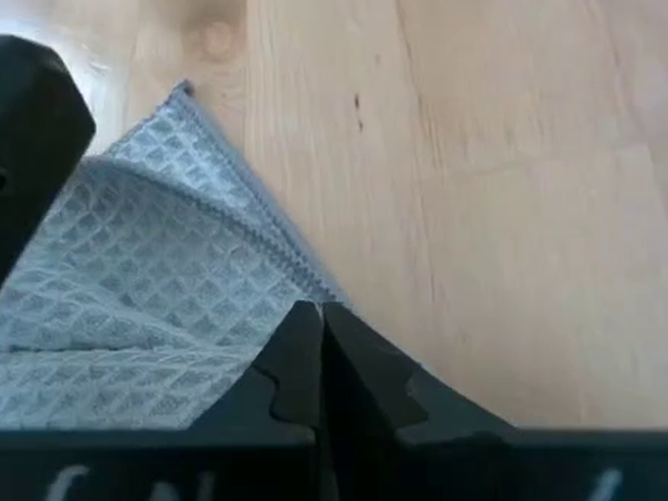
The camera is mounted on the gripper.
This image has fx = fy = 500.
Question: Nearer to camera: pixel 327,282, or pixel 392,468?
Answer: pixel 392,468

